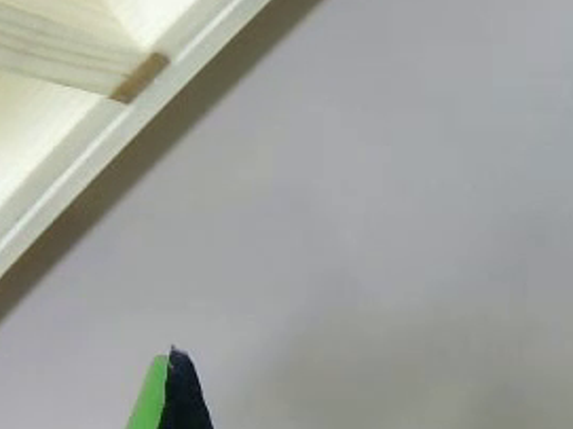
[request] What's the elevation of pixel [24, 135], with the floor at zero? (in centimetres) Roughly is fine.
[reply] 7 cm
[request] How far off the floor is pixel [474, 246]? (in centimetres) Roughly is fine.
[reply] 0 cm
